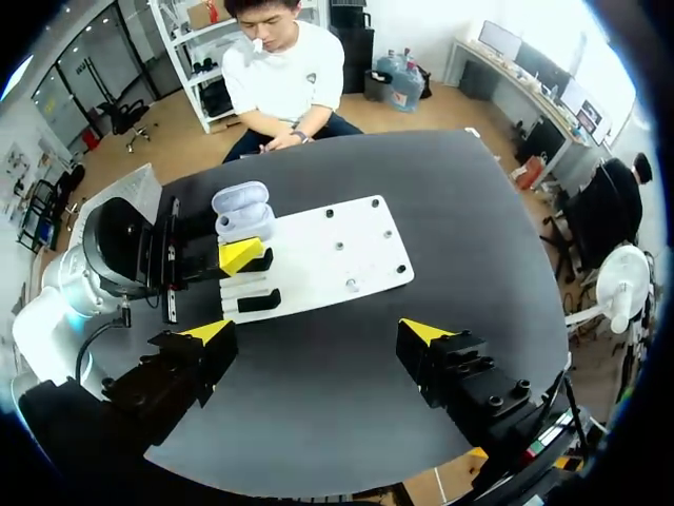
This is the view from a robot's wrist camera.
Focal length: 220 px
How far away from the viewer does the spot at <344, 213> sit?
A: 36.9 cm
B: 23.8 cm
A
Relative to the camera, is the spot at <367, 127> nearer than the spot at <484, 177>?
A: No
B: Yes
A
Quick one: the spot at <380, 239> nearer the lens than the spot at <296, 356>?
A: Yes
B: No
B
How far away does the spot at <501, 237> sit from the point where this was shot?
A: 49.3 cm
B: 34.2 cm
B
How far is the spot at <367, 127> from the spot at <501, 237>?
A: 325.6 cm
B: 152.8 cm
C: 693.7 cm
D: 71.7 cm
B
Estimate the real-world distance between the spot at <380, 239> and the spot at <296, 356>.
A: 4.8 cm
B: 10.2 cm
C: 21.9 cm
C
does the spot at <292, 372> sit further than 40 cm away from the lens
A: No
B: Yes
A
